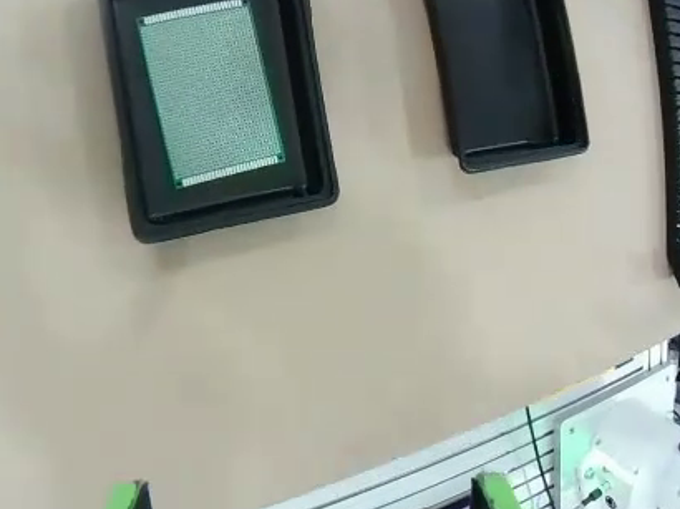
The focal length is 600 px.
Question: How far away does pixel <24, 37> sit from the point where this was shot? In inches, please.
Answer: 13.2

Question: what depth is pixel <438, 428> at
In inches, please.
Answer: 19.6

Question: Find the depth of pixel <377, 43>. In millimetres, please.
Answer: 432

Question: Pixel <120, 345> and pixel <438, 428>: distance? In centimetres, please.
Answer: 27.6

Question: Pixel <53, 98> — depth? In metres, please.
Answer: 0.350

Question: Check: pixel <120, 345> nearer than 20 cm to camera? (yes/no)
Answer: No.

